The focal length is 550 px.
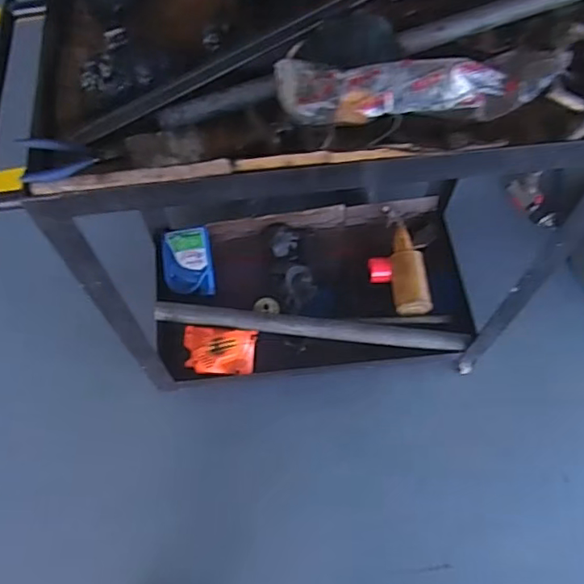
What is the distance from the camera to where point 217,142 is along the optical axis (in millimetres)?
762

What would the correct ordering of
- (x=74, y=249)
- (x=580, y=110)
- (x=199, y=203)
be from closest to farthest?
(x=580, y=110), (x=74, y=249), (x=199, y=203)

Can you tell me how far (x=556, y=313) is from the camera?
1.587m

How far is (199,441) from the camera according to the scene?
1456mm

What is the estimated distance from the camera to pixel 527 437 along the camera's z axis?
75.18 inches

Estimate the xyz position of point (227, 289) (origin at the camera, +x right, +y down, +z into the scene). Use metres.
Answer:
(-0.178, -0.007, 1.487)

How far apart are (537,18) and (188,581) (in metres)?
1.399

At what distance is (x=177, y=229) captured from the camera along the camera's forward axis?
155.4cm

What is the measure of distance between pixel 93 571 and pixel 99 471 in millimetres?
249

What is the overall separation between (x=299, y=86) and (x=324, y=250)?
2.663 feet

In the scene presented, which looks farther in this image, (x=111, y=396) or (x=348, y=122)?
(x=111, y=396)

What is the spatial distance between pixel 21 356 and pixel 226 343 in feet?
2.122

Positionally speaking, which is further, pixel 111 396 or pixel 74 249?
pixel 111 396

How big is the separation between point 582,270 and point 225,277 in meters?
0.947

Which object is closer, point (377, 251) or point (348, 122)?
point (348, 122)

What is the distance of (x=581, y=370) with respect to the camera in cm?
164.7

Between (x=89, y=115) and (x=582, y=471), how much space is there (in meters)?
1.819

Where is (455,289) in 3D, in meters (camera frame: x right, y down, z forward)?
(0.418, -0.005, 1.446)

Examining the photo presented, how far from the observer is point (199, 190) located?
5.071 feet

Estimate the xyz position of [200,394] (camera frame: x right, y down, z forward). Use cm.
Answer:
(-24.7, 27.3, 145.7)

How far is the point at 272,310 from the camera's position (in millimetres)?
1462

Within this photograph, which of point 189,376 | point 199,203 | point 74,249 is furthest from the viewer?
point 199,203

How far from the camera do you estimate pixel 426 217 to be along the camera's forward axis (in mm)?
1577
